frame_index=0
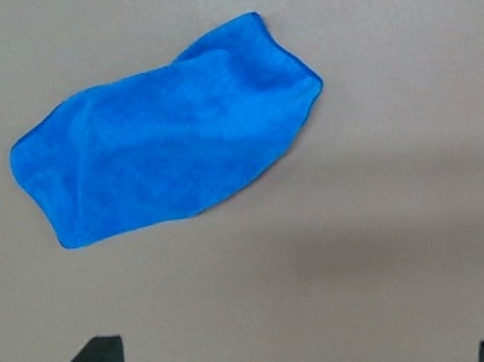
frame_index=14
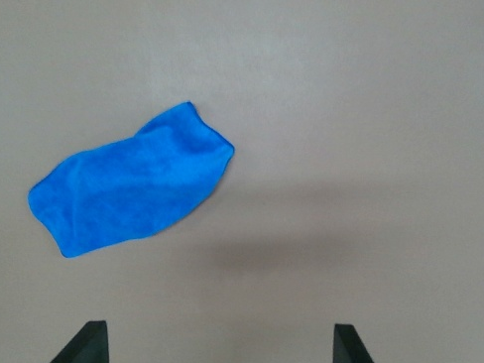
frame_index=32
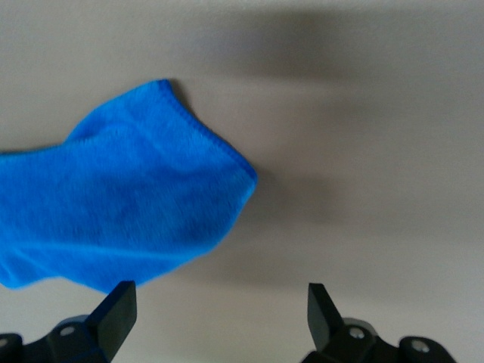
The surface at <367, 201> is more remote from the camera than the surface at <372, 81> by four centimetres.
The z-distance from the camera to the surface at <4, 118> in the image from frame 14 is fifty-three centimetres.
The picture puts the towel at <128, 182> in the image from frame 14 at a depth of fifty-three centimetres.
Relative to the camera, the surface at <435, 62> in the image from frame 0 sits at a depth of fifty-two centimetres.
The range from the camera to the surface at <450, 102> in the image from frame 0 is fifty-two centimetres.
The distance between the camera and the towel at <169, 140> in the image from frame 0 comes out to fifty-seven centimetres.
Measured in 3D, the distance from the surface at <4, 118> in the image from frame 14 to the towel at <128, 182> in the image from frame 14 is nineteen centimetres.
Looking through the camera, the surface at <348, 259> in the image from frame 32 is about twenty-three centimetres away.
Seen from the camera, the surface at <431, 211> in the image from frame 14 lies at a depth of fifty-four centimetres.
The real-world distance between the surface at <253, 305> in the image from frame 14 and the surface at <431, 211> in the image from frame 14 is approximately twenty-nine centimetres.
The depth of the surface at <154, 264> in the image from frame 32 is twenty-four centimetres.
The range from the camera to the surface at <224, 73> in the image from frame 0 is fifty-five centimetres.
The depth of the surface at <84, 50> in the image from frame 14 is fifty-two centimetres.
